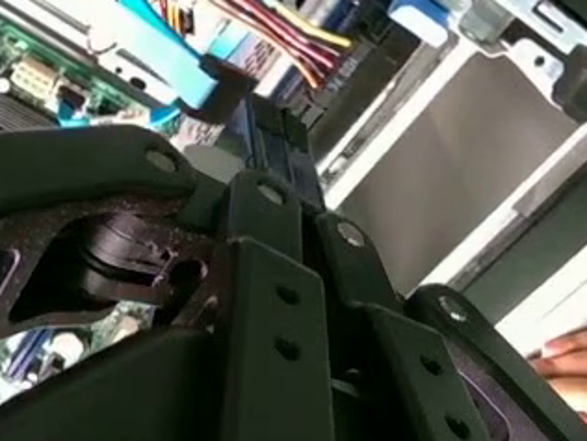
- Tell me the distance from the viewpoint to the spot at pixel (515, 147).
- 10.7 inches
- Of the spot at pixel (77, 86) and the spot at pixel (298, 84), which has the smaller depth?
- The spot at pixel (298, 84)
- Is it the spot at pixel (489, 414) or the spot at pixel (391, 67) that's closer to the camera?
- The spot at pixel (489, 414)
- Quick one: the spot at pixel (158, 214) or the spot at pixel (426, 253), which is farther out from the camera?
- The spot at pixel (426, 253)
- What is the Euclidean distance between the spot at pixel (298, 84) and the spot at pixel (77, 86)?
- 6.7 inches
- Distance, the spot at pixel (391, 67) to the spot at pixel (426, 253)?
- 3.9 inches
